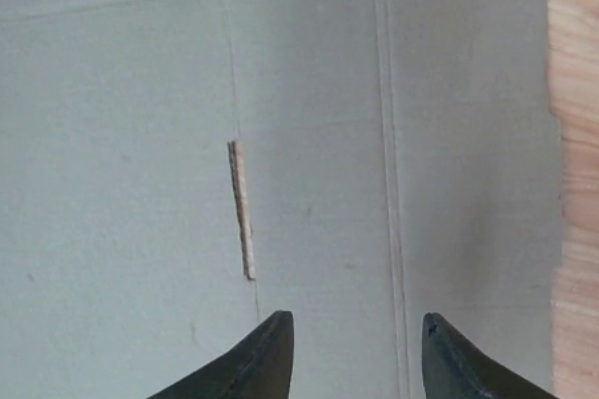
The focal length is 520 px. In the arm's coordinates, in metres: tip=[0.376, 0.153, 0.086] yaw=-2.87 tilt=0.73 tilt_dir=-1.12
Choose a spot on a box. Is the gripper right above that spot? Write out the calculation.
Box: at (340, 138)
Spot straight below the gripper: (371, 278)
Error right in the picture ≈ -0.013 m
Error up in the picture ≈ 0.058 m
Picture right, in the arm's axes = (cos(yaw), sin(yaw)) = (cos(-2.87), sin(-2.87)) = (-0.963, -0.268)
Picture up, in the arm's axes = (-sin(yaw), cos(yaw)) = (0.268, -0.963)
Move = error right × picture right + error up × picture up = -0.013 × (-0.963, -0.268) + 0.058 × (0.268, -0.963) = (0.028, -0.052) m
Goal = tip + move = (0.376, 0.153) + (0.028, -0.052) = (0.404, 0.101) m
Distance to move = √(0.028² + (-0.052)²) = 0.059 m
Lined up (within 0.02 m)? 0.059 ≥ 0.02, so no
